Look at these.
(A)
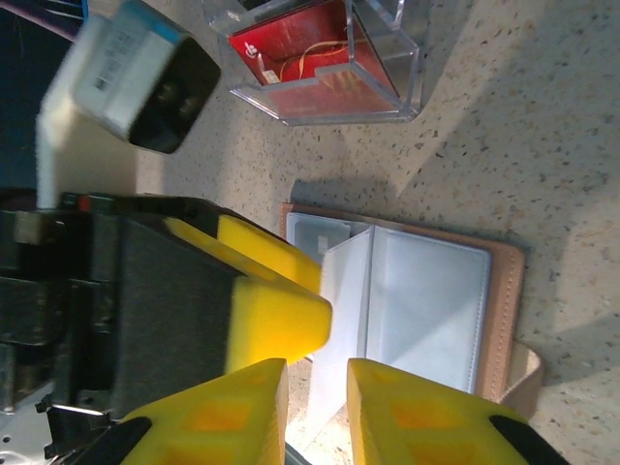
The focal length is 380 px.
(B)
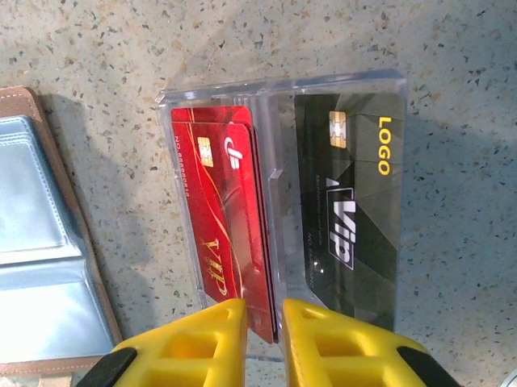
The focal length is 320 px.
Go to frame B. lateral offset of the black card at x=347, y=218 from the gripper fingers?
Right: 2.7 cm
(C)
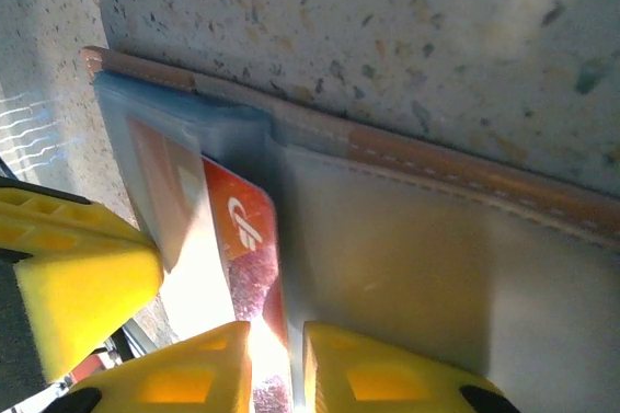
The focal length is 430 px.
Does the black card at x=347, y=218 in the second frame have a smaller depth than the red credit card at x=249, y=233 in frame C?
No
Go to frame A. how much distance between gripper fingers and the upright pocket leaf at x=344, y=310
~10.4 cm
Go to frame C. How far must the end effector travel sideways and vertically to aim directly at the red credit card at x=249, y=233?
Left: 0.6 cm; up: 2.7 cm
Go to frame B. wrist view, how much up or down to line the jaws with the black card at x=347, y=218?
Up: 2.1 cm
